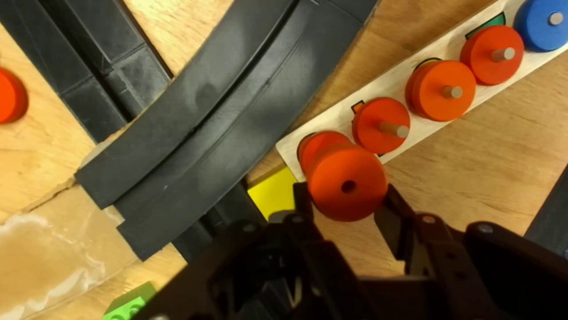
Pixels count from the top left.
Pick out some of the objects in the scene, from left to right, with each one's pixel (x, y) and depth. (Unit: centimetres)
1. black straight track: [96, 58]; 20.1 cm
2. black curved track: [242, 35]; 17.3 cm
3. yellow block: [274, 194]; 22.3 cm
4. black curved track: [316, 36]; 17.4 cm
5. wooden peg board: [339, 117]; 21.8 cm
6. blue wooden disc: [531, 21]; 20.4 cm

